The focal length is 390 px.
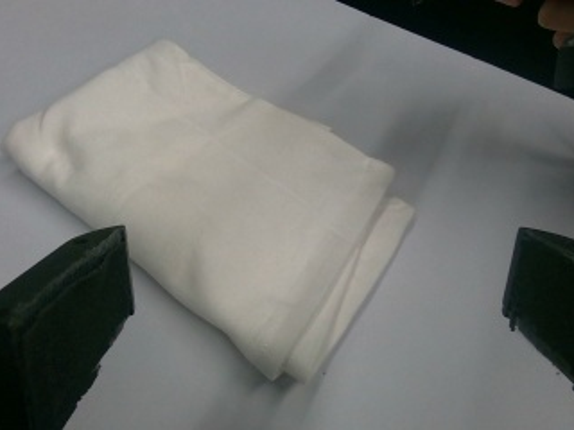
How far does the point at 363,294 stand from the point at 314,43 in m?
0.271

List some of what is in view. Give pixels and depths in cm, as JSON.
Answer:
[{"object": "cloth", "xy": [208, 192], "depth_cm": 20.7}]

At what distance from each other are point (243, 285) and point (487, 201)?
0.200m

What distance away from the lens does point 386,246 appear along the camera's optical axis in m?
0.229

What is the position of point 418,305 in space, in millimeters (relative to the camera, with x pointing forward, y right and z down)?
(217, 73, 51)

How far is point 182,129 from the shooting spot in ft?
0.764

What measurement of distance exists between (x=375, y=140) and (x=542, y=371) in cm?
18.3

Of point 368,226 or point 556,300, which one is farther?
point 368,226

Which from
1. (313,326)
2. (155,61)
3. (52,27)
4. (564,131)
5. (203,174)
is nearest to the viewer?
(313,326)

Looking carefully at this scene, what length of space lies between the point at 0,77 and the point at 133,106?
11.5 cm

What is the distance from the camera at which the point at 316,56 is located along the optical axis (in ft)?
1.191

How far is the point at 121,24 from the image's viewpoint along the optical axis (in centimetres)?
33.6

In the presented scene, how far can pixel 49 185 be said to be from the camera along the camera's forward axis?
0.202 metres

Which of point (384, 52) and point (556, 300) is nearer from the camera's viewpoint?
point (556, 300)

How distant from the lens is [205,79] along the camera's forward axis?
25.4 centimetres

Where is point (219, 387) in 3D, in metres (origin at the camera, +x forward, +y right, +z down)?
(0.171, -0.030, 0.076)

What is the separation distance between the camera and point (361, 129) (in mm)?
306

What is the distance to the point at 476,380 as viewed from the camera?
0.197 meters
